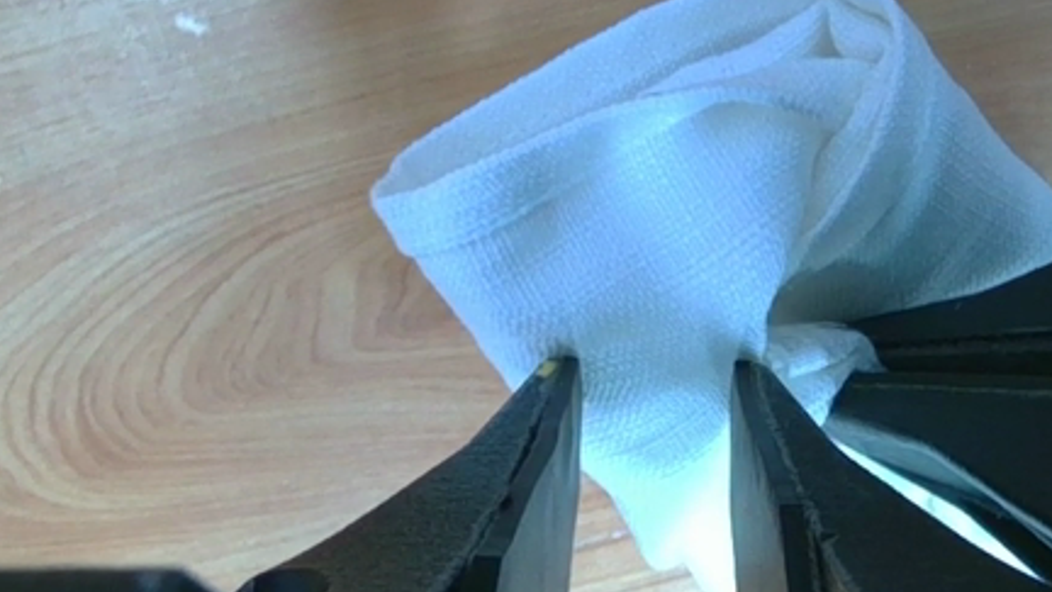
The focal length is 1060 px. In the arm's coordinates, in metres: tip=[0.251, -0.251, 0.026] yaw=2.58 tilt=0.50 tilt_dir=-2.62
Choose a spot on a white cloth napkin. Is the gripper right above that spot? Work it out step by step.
White cloth napkin: at (734, 183)
Where the gripper would land: (653, 384)
Error right in the image ≈ 0.011 m
Error up in the image ≈ 0.029 m
Image right, in the arm's axes = (cos(yaw), sin(yaw)) = (cos(2.58), sin(2.58)) = (-0.846, 0.533)
Image up, in the arm's axes = (-sin(yaw), cos(yaw)) = (-0.533, -0.846)
Move = error right * image right + error up * image up = 0.011 * (-0.846, 0.533) + 0.029 * (-0.533, -0.846) = (-0.025, -0.019) m
Target = tip + move = (0.251, -0.251) + (-0.025, -0.019) = (0.226, -0.270) m
Length of the move = sqrt((-0.025)^2 + (-0.019)^2) = 0.031 m
Lined up (within 0.02 m)? 0.031 >= 0.02, so no
